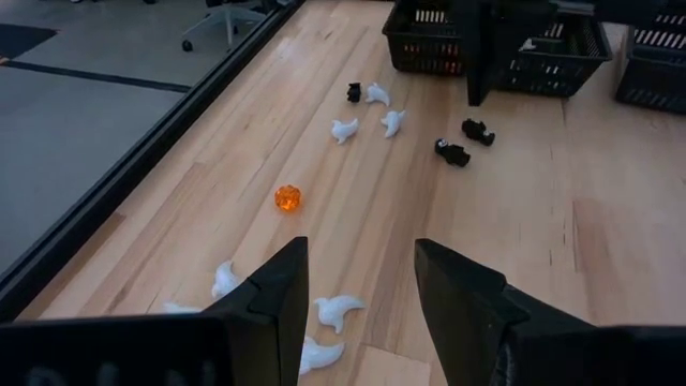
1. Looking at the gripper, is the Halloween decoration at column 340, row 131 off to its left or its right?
Left.
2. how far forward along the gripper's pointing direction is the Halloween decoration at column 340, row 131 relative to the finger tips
25.5 cm or so.
